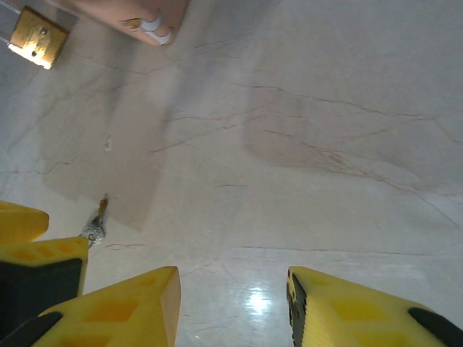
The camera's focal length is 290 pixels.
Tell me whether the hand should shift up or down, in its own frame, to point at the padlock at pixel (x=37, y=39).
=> Up.
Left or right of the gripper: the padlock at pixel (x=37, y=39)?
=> Left.
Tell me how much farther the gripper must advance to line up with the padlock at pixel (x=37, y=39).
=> 131 millimeters.
